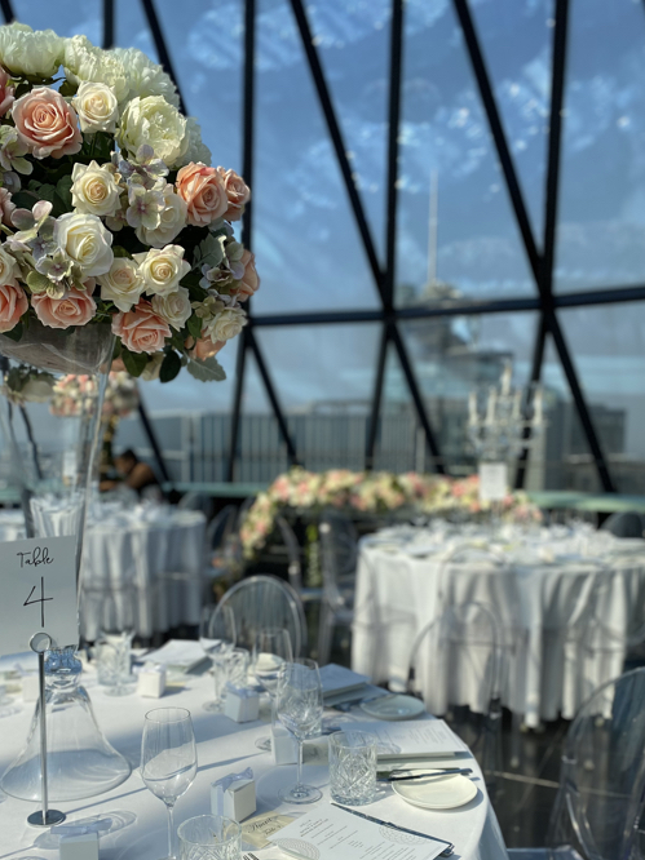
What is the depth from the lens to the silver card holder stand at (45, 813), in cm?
144.8
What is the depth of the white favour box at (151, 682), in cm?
208.0
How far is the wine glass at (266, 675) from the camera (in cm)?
211.1
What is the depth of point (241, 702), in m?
1.90
